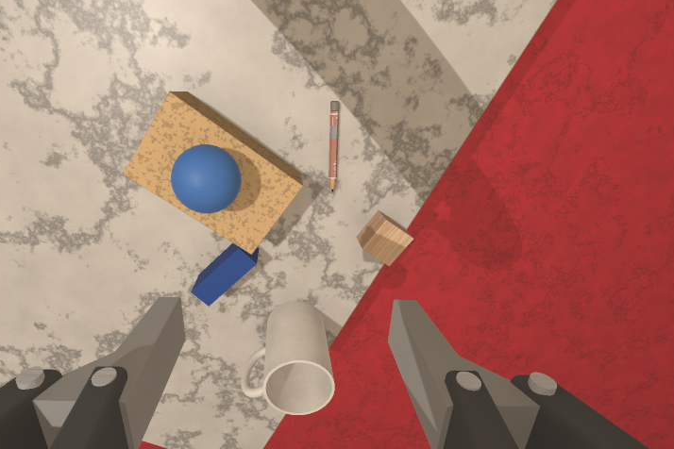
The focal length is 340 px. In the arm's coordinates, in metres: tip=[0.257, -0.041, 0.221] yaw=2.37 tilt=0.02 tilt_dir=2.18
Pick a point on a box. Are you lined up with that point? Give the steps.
Box: pixel (254, 161)
Going straight down, the gripper lands at: (283, 158)
Offset right in the image ≈ -0.027 m
Offset up in the image ≈ 0.007 m
Image right, in the arm's axes = (cos(yaw), sin(yaw)) = (cos(2.37), sin(2.37)) = (-0.717, 0.697)
Image up, in the arm's axes = (-sin(yaw), cos(yaw)) = (-0.697, -0.717)
Move = offset right · image right + offset up · image up = -0.027 · (-0.717, 0.697) + 0.007 · (-0.697, -0.717) = (0.014, -0.024) m
Goal = tip + move = (0.257, -0.041) + (0.014, -0.024) = (0.271, -0.065) m
Distance to move = √(0.014² + (-0.024)²) = 0.028 m
Lined up (within 0.02 m)? 0.028 ≥ 0.02, so no
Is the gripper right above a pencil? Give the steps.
Pencil: pixel (333, 142)
Going straight down, the gripper lands at: (283, 158)
Offset right in the image ≈ 0.053 m
Offset up in the image ≈ 0.018 m
Image right, in the arm's axes = (cos(yaw), sin(yaw)) = (cos(2.37), sin(2.37)) = (-0.717, 0.697)
Image up, in the arm's axes = (-sin(yaw), cos(yaw)) = (-0.697, -0.717)
Move = offset right · image right + offset up · image up = 0.053 · (-0.717, 0.697) + 0.018 · (-0.697, -0.717) = (-0.051, 0.024) m
Goal = tip + move = (0.257, -0.041) + (-0.051, 0.024) = (0.206, -0.017) m
Distance to move = √((-0.051)² + 0.024²) = 0.056 m
Lined up (within 0.02 m)? 0.056 ≥ 0.02, so no
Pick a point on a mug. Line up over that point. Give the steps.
Mug: pixel (289, 345)
Going straight down, the gripper lands at: (283, 158)
Offset right in the image ≈ 0.007 m
Offset up in the image ≈ -0.181 m
Image right, in the arm's axes = (cos(yaw), sin(yaw)) = (cos(2.37), sin(2.37)) = (-0.717, 0.697)
Image up, in the arm's axes = (-sin(yaw), cos(yaw)) = (-0.697, -0.717)
Move = offset right · image right + offset up · image up = 0.007 · (-0.717, 0.697) + (-0.181) · (-0.697, -0.717) = (0.121, 0.135) m
Goal = tip + move = (0.257, -0.041) + (0.121, 0.135) = (0.378, 0.094) m
Distance to move = √(0.121² + 0.135²) = 0.181 m
Already lined up (within 0.02 m)? 0.181 ≥ 0.02, so no
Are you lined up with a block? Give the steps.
Block: pixel (383, 238)
Going straight down, the gripper lands at: (283, 158)
Offset right in the image ≈ 0.108 m
Offset up in the image ≈ -0.079 m
Image right, in the arm's axes = (cos(yaw), sin(yaw)) = (cos(2.37), sin(2.37)) = (-0.717, 0.697)
Image up, in the arm's axes = (-sin(yaw), cos(yaw)) = (-0.697, -0.717)
Move = offset right · image right + offset up · image up = 0.108 · (-0.717, 0.697) + (-0.079) · (-0.697, -0.717) = (-0.022, 0.132) m
Goal = tip + move = (0.257, -0.041) + (-0.022, 0.132) = (0.235, 0.091) m
Distance to move = √((-0.022)² + 0.132²) = 0.134 m
Lined up (within 0.02 m)? 0.134 ≥ 0.02, so no
